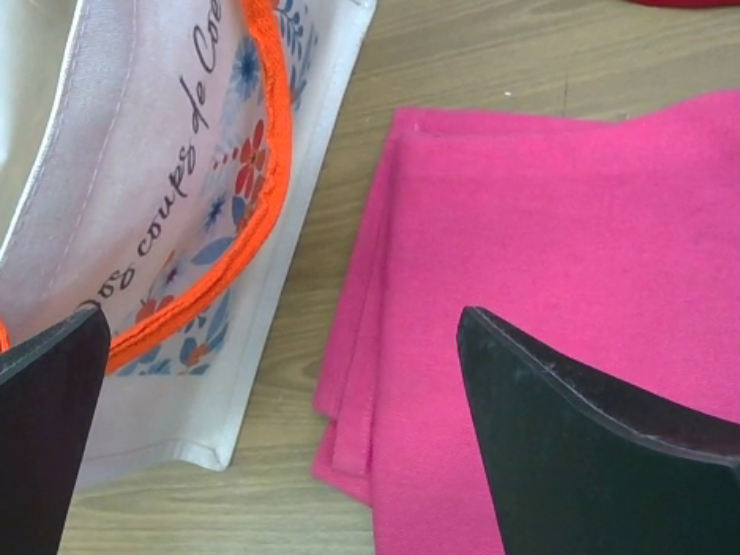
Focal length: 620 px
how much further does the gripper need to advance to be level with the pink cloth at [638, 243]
12.2 centimeters
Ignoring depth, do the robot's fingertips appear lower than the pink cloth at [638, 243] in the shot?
yes
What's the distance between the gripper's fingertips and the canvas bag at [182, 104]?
12.6 centimeters
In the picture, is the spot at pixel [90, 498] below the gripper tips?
yes
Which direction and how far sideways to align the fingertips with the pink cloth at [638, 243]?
18.0 centimeters to the right
